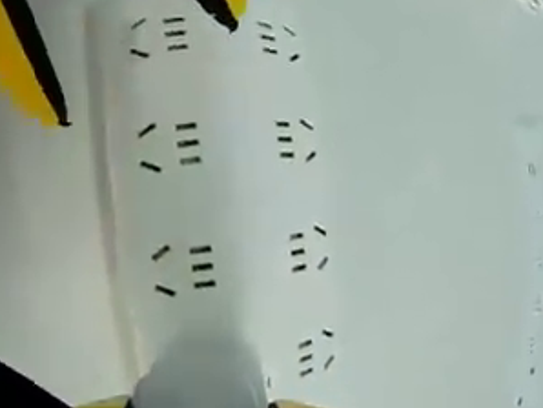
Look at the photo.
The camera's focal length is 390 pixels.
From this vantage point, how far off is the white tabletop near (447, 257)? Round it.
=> 0.24 meters.
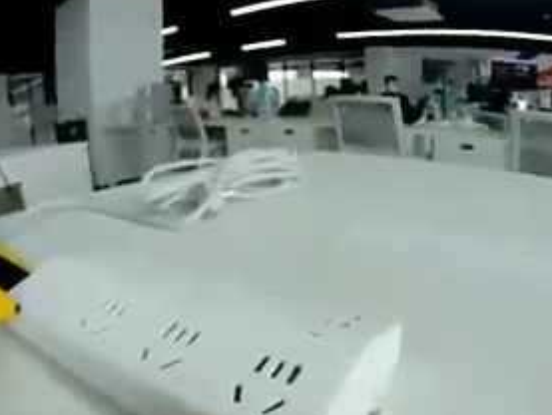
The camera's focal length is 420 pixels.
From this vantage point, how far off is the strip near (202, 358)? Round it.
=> 0.15 meters.
